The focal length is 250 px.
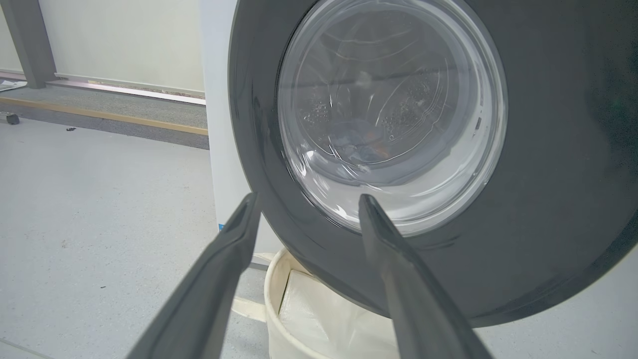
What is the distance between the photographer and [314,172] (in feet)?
1.656

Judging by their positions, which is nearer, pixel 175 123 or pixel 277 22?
pixel 277 22

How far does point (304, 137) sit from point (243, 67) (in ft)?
0.529

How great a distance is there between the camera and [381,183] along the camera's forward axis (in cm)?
51.5

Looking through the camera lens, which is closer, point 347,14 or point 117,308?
point 347,14

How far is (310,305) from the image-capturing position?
1.707ft

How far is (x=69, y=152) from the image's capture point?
116.2 centimetres

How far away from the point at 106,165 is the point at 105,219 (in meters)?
0.424

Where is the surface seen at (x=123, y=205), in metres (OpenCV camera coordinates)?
(-0.707, 0.116, 0.883)

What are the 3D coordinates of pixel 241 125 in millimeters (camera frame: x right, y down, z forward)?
(-134, -85, 434)

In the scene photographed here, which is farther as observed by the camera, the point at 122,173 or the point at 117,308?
the point at 122,173

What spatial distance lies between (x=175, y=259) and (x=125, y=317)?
0.183 m

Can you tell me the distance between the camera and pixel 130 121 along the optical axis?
1.366 meters

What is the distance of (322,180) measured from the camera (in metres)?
0.507

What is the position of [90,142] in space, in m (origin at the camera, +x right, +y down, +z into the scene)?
(-1.211, -0.166, 1.275)

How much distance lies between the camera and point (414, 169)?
48.9 centimetres

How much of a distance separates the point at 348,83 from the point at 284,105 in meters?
0.121

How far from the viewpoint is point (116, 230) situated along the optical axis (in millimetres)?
774

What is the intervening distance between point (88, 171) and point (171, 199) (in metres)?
0.461

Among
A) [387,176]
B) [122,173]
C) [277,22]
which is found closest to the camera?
[277,22]

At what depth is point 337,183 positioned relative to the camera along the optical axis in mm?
513

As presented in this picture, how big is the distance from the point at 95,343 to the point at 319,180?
587 mm

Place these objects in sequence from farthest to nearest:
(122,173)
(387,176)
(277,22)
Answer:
(122,173)
(387,176)
(277,22)
